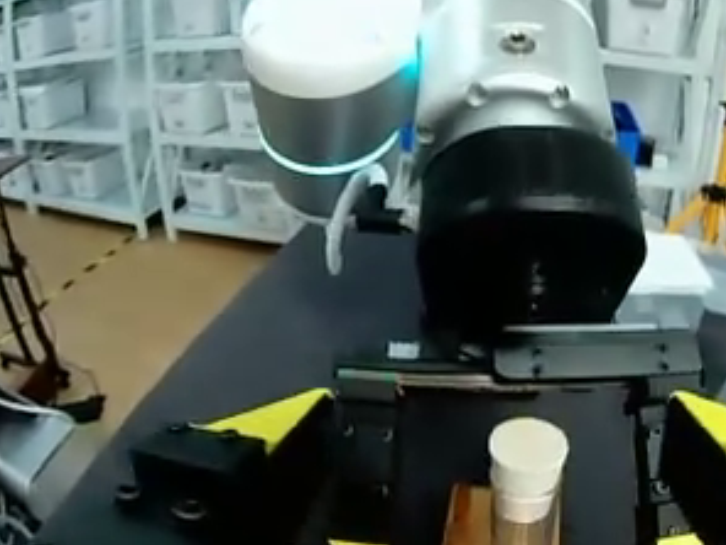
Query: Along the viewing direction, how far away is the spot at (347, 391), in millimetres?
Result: 186
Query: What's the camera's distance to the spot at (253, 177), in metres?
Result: 2.240
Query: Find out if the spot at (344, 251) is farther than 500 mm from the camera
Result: Yes
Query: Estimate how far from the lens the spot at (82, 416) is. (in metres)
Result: 1.434
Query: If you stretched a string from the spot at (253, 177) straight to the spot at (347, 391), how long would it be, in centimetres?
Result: 215.7
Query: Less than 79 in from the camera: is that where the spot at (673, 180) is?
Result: Yes
